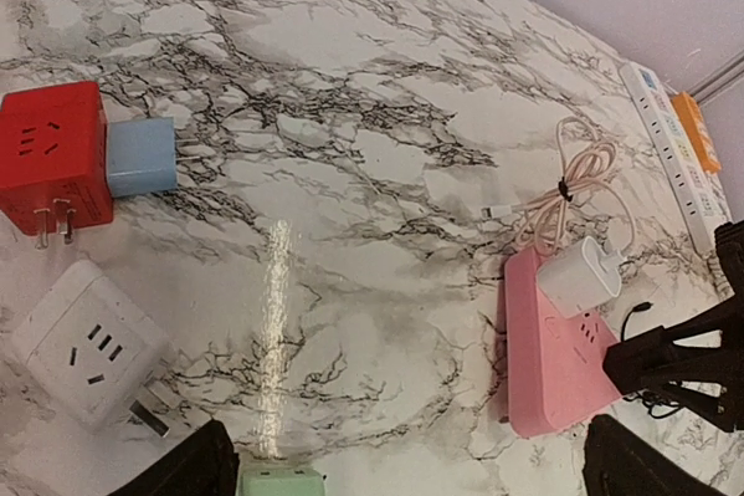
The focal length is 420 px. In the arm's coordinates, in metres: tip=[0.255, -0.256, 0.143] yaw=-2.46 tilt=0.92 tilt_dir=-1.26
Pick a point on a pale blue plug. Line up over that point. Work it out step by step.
Pale blue plug: at (142, 152)
Where the gripper would land: (299, 420)
Offset right in the picture: about -0.108 m
Offset up in the picture: about 0.132 m
Picture right, in the arm's axes = (cos(yaw), sin(yaw)) = (cos(-2.46), sin(-2.46)) = (-0.777, -0.630)
Picture up, in the arm's axes = (-sin(yaw), cos(yaw)) = (0.630, -0.777)
Move = offset right * picture right + offset up * picture up = -0.108 * (-0.777, -0.630) + 0.132 * (0.630, -0.777) = (0.167, -0.035) m
Target = tip + move = (0.255, -0.256) + (0.167, -0.035) = (0.422, -0.291) m
Length of the move = sqrt(0.167^2 + (-0.035)^2) = 0.171 m
Lined up already (within 0.02 m)? 0.171 >= 0.02, so no
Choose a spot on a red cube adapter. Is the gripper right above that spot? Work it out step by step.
Red cube adapter: at (54, 184)
Where the gripper would land: (299, 420)
Offset right in the picture: about -0.140 m
Offset up in the picture: about 0.092 m
Picture right, in the arm's axes = (cos(yaw), sin(yaw)) = (cos(-2.46), sin(-2.46)) = (-0.777, -0.630)
Picture up, in the arm's axes = (-sin(yaw), cos(yaw)) = (0.630, -0.777)
Move = offset right * picture right + offset up * picture up = -0.140 * (-0.777, -0.630) + 0.092 * (0.630, -0.777) = (0.167, 0.017) m
Target = tip + move = (0.255, -0.256) + (0.167, 0.017) = (0.422, -0.239) m
Length of the move = sqrt(0.167^2 + 0.017^2) = 0.168 m
Lined up (within 0.02 m)? 0.168 >= 0.02, so no
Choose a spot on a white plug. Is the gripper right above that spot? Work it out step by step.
White plug: at (580, 277)
Where the gripper would land: (299, 420)
Offset right in the picture: about 0.157 m
Offset up in the picture: about 0.082 m
Picture right, in the arm's axes = (cos(yaw), sin(yaw)) = (cos(-2.46), sin(-2.46)) = (-0.777, -0.630)
Picture up, in the arm's axes = (-sin(yaw), cos(yaw)) = (0.630, -0.777)
Move = offset right * picture right + offset up * picture up = 0.157 * (-0.777, -0.630) + 0.082 * (0.630, -0.777) = (-0.070, -0.163) m
Target = tip + move = (0.255, -0.256) + (-0.070, -0.163) = (0.185, -0.419) m
Length of the move = sqrt((-0.070)^2 + (-0.163)^2) = 0.177 m
Lined up (within 0.02 m)? 0.177 >= 0.02, so no
